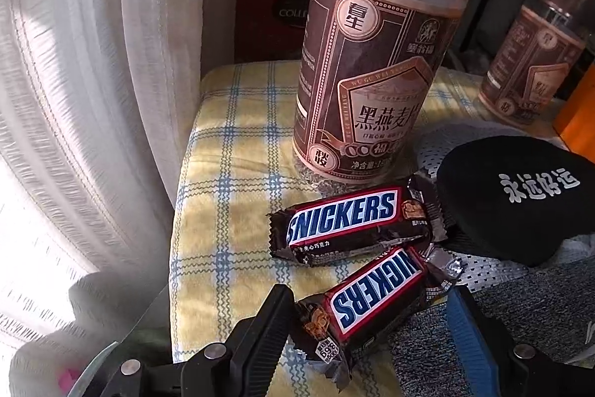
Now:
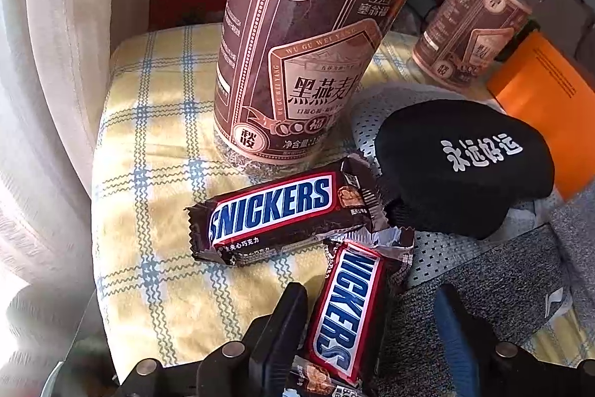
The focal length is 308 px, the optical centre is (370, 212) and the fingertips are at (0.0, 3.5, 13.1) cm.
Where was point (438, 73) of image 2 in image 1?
[501, 111]
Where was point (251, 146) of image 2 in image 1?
[324, 165]
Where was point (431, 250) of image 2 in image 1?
[480, 268]
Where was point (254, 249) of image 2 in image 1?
[325, 252]
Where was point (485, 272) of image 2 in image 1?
[527, 292]
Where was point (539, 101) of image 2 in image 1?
out of view
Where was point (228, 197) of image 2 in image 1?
[305, 206]
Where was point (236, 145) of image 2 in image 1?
[311, 163]
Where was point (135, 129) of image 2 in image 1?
[222, 144]
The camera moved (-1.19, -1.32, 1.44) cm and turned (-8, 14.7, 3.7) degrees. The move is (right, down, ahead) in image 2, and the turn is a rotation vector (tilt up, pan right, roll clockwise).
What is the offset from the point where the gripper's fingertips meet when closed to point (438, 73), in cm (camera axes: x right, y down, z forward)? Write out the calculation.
Same point in image 1: (501, 111)
Lens distortion: too large to triangulate
Depth ≈ 23.6 cm
Right of the camera ≈ 5.7 cm
Down from the camera ≈ -11.6 cm
Offset = (right, down, depth) - fingertips = (5.7, -11.6, 23.6) - (0.0, 3.5, 13.1) = (5.7, -15.1, 10.5) cm
If I closed now, would that point be between the fingertips? no
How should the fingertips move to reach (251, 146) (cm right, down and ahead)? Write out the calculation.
Same point in image 1: (324, 165)
Lens distortion: too large to triangulate
Depth ≈ 12.3 cm
Right of the camera ≈ -5.1 cm
Down from the camera ≈ -2.8 cm
Offset = (right, down, depth) - fingertips = (-5.1, -2.8, 12.3) - (0.0, 3.5, 13.1) = (-5.1, -6.3, -0.8) cm
If I closed now, would that point be between the fingertips? no
